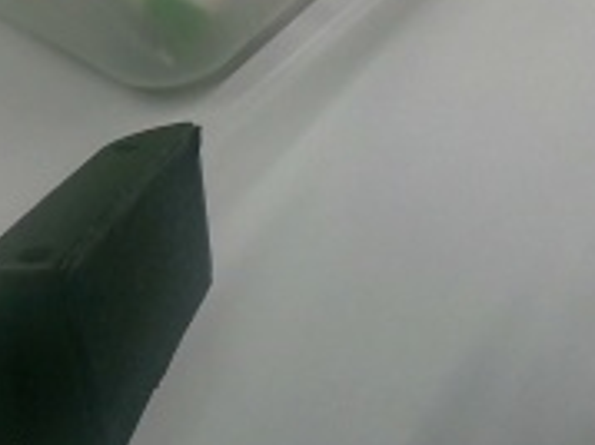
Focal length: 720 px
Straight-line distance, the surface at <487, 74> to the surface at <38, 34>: 136 millimetres.
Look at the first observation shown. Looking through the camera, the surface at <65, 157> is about 206 millimetres away.
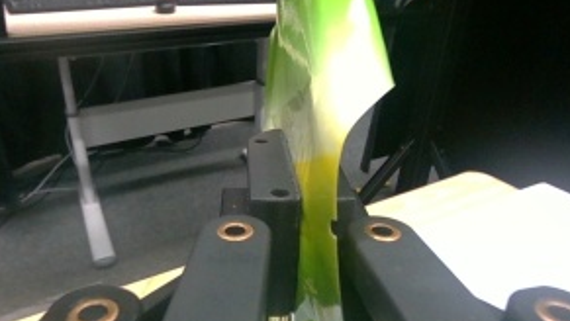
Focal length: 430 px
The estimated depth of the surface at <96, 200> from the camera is 1567 millimetres.
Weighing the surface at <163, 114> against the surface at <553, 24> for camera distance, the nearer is the surface at <553, 24>.
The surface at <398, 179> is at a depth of 1512 millimetres.
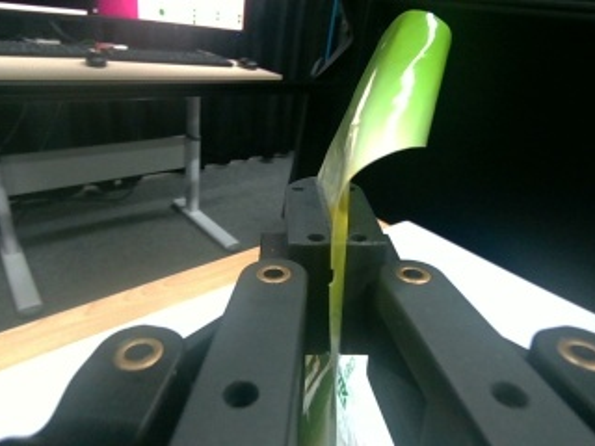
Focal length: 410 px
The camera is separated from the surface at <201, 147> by 2381 millimetres.
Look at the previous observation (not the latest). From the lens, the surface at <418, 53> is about 1365 millimetres away.
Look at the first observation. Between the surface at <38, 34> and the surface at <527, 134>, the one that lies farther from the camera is the surface at <38, 34>.
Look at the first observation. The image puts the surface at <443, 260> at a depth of 161 millimetres.
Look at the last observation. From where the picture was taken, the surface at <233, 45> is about 2149 millimetres away.
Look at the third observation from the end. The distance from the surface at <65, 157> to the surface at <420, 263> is 104 millimetres.
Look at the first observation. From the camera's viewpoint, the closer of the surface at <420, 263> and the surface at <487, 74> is the surface at <420, 263>.
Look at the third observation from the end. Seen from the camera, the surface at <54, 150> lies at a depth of 209 millimetres.
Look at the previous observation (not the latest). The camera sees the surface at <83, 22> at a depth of 1021 millimetres.
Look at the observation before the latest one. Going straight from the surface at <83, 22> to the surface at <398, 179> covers 1093 millimetres.
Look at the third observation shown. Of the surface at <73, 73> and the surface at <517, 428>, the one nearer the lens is the surface at <517, 428>.
